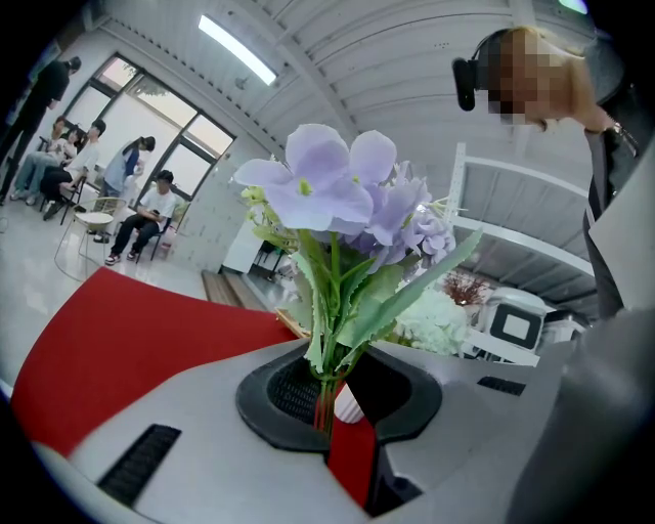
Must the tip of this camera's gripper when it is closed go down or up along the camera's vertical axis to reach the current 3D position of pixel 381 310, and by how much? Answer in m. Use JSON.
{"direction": "up", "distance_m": 0.025}

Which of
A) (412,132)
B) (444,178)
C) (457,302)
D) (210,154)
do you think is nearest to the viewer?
(457,302)

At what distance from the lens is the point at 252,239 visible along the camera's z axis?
103.09 inches

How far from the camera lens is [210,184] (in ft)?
6.221

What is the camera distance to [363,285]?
88 millimetres

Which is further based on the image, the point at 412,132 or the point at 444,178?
the point at 444,178

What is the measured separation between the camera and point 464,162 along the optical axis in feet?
1.926

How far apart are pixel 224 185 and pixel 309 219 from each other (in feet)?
9.456

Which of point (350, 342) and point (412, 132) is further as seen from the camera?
point (412, 132)

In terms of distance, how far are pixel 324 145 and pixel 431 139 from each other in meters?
2.178

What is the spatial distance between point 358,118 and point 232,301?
2.838 m

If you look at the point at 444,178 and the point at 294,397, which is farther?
the point at 444,178

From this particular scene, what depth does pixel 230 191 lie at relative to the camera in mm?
2138

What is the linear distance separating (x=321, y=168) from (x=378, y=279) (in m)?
0.068

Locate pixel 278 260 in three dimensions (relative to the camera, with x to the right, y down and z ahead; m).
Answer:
(-1.203, -0.019, 3.355)

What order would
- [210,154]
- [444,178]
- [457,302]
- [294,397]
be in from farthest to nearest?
[210,154] → [444,178] → [457,302] → [294,397]

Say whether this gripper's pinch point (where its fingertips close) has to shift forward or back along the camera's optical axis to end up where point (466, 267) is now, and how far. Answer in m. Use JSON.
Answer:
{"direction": "forward", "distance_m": 0.765}

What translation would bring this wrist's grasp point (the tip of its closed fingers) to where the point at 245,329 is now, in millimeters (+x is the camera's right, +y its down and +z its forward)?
(-247, 132, 261)

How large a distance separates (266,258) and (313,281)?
3.391m

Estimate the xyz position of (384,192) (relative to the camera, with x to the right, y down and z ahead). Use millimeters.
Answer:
(27, -37, 77)

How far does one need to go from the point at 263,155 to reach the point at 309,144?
347.8cm

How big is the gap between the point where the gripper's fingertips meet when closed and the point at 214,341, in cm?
35.0

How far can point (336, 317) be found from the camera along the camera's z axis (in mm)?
85

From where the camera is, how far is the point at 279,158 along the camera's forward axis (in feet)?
8.990

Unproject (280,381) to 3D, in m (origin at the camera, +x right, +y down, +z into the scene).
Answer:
(-0.024, 0.056, 0.060)

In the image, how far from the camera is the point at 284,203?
6.5 cm

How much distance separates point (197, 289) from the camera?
5.339 ft
